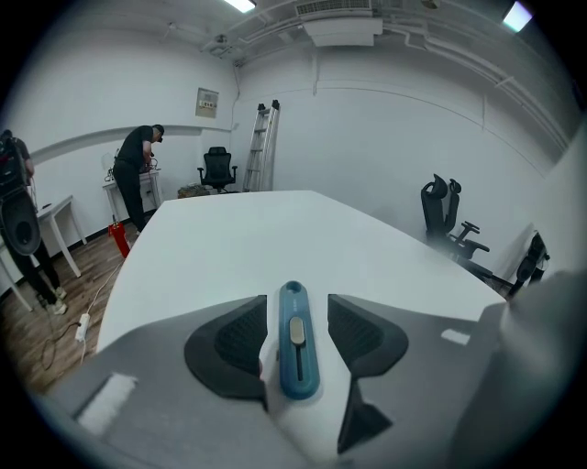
Depth reading at the ladder near (260, 147)? Roughly is fine. -> 7 feet
How far away does point (196, 153) sit from the point where this was shot? Roughly is fine. -> 6 feet
Please tell me the depth of point (291, 160) as seen from the camera. Roughly is fine. -> 7 feet
Estimate the distance between the camera and point (301, 148). Roughly is fine. -> 6 feet
Which one is more distant from the lens: point (262, 108) or the white table near (239, 239)? -> point (262, 108)
Determine whether point (365, 218) is positioned at a distance of less than 0.56 feet from the camera. True or false? -> false
Out of point (262, 122) and point (212, 252), which one is the farther away? -> point (262, 122)
